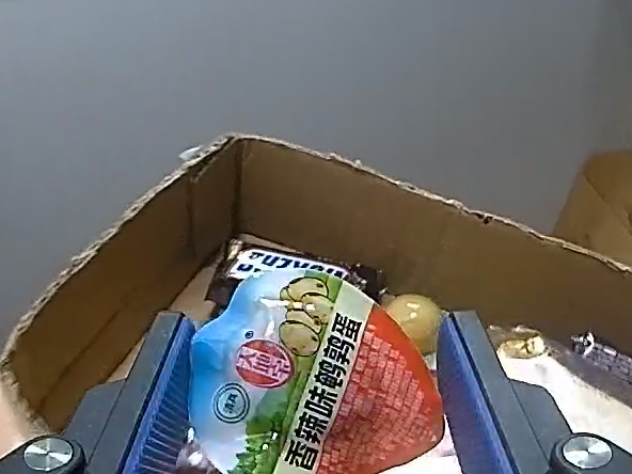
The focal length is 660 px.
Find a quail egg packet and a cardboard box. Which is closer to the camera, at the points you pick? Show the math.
Quail egg packet: at (309, 391), depth ≈ 10.4 cm
Cardboard box: at (315, 203), depth ≈ 30.4 cm
Compare the depths: 10.4 < 30.4
Answer: quail egg packet
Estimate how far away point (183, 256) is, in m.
0.294
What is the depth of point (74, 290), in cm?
22.3
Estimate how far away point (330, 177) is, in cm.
29.5
